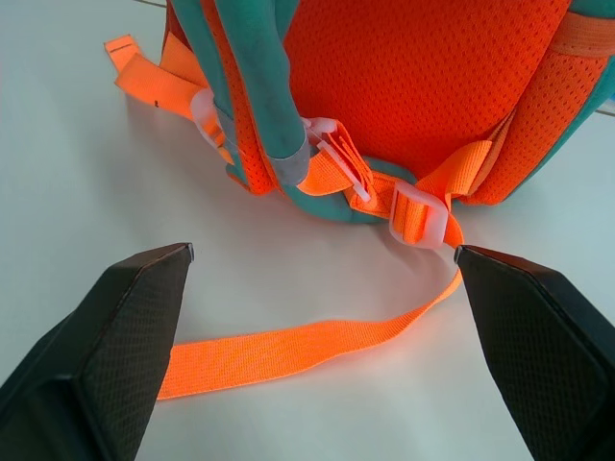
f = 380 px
Please tell me whether point (596, 318) or point (504, 28) is farther from the camera. Format: JSON
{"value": "point (504, 28)"}
What's the camera depth reading for point (399, 219)? (in inches) Roughly is fine. Format: JSON
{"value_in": 7}
ok so point (399, 415) and point (236, 19), which one is further away from the camera in this shot
Format: JSON
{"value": "point (399, 415)"}
Estimate the distance from the camera to point (339, 348). (in inches) Roughly is fine. Format: JSON
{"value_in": 6}
